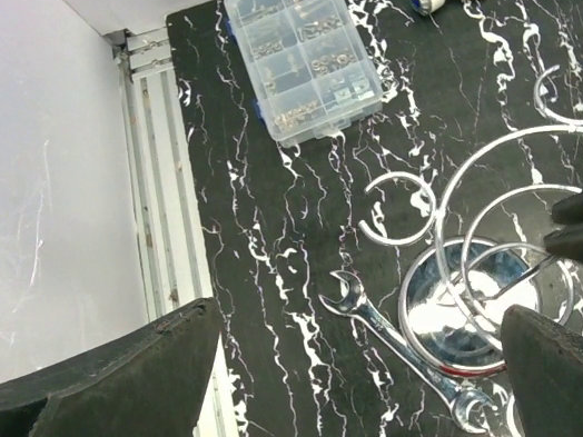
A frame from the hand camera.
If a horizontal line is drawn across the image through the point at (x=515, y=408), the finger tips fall above it.
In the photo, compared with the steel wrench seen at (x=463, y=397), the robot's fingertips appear higher.
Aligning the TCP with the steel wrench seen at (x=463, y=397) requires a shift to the right.
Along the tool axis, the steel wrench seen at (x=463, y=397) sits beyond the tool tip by 119 millimeters.
